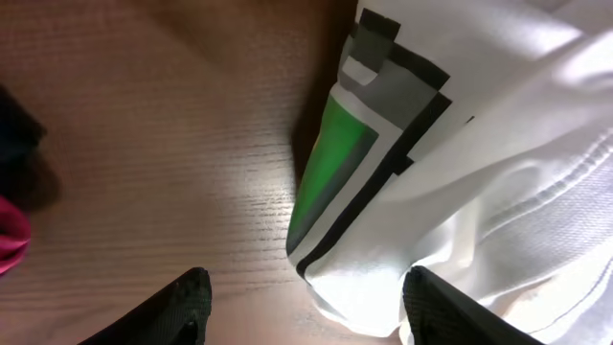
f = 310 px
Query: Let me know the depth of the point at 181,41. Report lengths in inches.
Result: 5.7 in
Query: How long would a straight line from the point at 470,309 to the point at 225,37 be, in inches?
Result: 5.6 in
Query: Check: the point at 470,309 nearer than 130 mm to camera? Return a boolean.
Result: true
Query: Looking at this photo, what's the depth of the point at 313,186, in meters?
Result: 0.124 m
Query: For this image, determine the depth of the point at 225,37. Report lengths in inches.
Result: 5.7 in
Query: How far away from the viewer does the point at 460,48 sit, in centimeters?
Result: 10.7 cm
